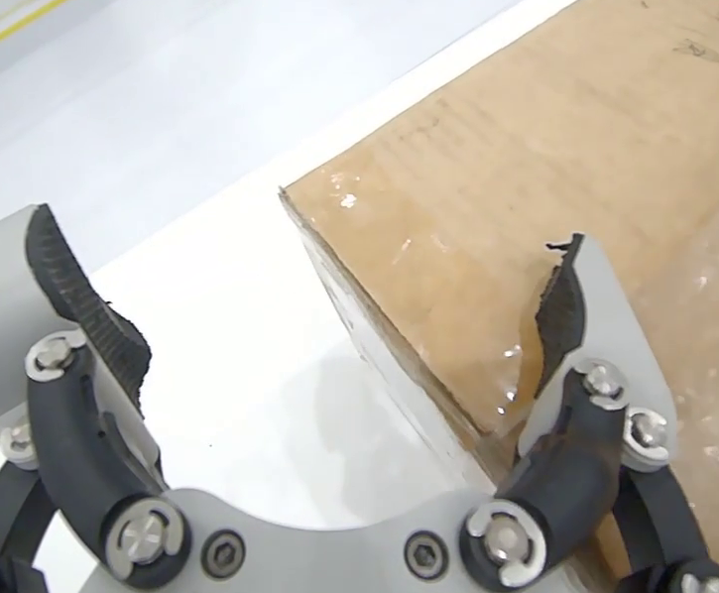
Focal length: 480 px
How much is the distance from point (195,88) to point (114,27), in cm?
70.0cm
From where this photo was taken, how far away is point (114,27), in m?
1.747m
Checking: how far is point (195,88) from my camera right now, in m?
1.461m
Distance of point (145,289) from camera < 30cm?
No
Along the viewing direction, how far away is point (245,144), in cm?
130.4cm
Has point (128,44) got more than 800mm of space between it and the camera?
Yes
